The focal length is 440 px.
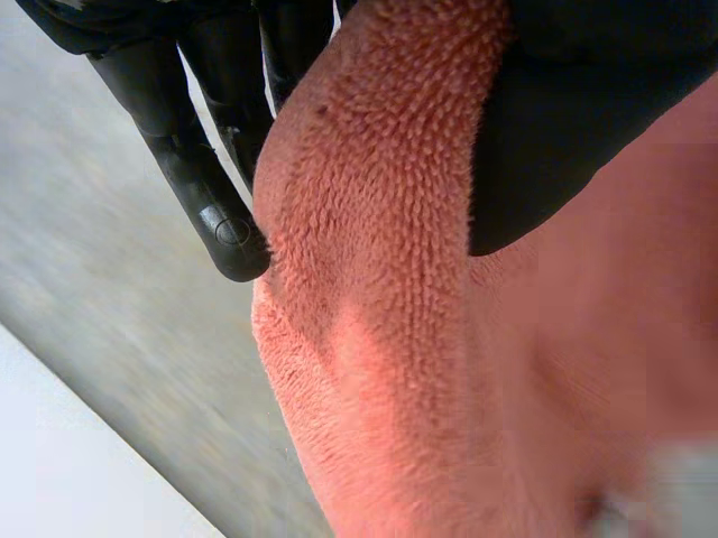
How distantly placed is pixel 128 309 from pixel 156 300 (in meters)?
0.045

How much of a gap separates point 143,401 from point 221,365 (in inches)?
4.91

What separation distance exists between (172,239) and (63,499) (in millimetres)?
350

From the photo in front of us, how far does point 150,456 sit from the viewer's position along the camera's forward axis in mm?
588

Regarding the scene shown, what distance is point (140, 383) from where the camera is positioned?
0.600m

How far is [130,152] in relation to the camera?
64.3 cm

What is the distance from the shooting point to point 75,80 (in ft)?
2.211

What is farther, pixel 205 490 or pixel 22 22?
pixel 22 22

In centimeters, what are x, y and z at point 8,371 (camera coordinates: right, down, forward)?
(-47.6, 13.4, 59.1)

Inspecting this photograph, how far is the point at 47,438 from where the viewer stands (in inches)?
21.61

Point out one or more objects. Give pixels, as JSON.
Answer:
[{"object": "orange towel", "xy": [370, 258]}]

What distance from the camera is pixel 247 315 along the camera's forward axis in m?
0.582

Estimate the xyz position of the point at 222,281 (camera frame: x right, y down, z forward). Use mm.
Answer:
(-186, 12, 595)

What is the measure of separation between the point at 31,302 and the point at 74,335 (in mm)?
90

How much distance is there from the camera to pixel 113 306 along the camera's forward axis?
62.0 centimetres

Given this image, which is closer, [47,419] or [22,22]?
[47,419]

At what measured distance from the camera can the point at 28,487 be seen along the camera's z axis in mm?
526
